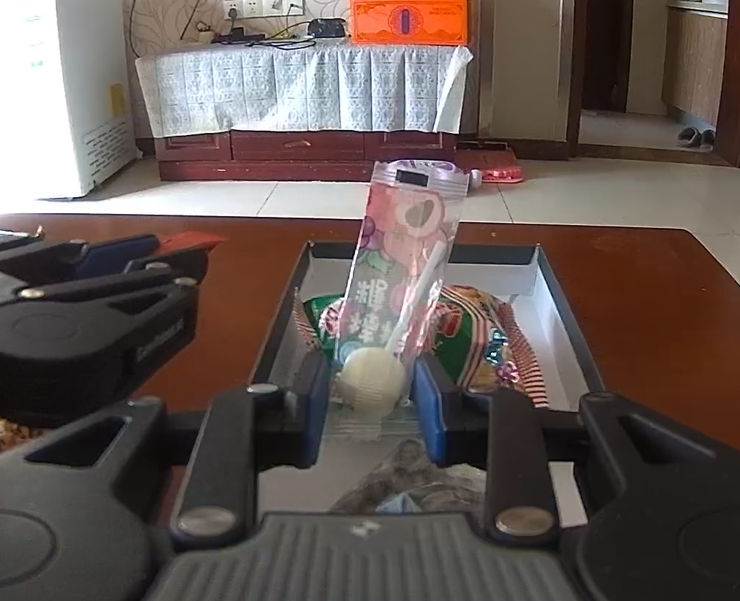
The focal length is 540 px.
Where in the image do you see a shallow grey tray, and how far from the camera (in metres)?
(567,325), 0.304 metres

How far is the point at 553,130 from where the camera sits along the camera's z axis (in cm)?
217.3

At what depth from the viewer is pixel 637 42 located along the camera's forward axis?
9.783ft

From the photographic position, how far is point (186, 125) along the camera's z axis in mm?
1880

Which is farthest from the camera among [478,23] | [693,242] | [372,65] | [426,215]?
[478,23]

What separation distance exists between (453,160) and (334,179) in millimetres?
443

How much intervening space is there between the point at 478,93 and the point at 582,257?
1857mm

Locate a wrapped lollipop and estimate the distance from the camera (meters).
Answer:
[370, 380], 0.135 meters

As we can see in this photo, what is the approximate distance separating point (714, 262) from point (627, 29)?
3.286 meters

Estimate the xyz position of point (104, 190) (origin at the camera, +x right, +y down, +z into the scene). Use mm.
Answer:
(-1062, -414, 1950)

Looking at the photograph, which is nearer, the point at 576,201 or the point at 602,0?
the point at 576,201

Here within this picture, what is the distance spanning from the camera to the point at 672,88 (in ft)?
9.737

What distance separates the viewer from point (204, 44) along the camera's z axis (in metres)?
1.970

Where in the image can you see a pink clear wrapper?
(408, 237)

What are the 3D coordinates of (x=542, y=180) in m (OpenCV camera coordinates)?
(0.662, -0.450, 1.972)

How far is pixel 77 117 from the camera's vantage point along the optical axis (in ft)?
5.602

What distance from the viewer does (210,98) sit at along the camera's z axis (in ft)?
5.947

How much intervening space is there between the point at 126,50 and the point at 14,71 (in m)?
0.633

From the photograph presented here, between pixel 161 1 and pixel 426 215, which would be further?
pixel 161 1

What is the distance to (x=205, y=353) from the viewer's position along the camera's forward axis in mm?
348
